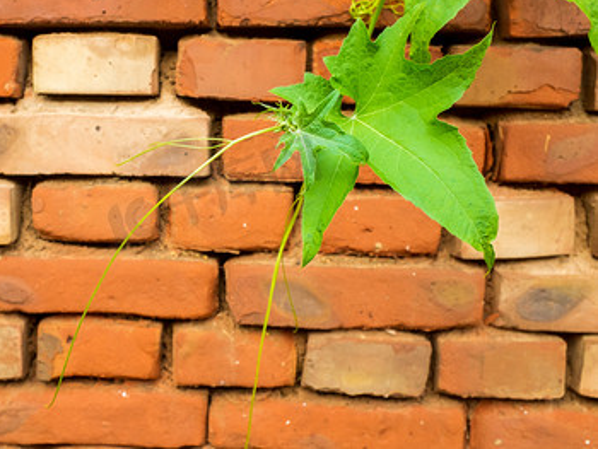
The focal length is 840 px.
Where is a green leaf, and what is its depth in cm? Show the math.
Location: (417, 127)
Endpoints: (359, 21), (489, 263)
Size in the image = sqrt((489 - 359)**2 + (263 - 21)**2) = 275 px
Real size ~ 19.6 cm
Depth = focal length * real size / size in the image = 840 * 19.6 / 275 = 59.9 cm
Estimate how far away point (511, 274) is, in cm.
76.3
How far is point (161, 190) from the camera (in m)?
0.772
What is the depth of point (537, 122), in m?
0.751
